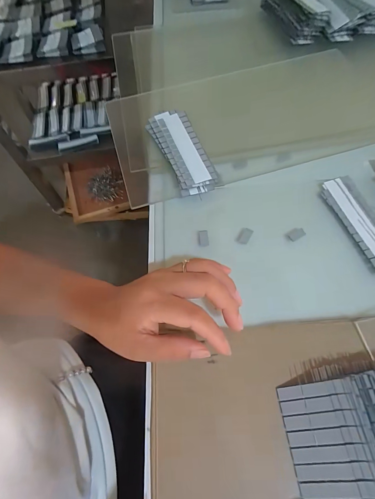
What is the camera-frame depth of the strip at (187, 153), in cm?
35.0
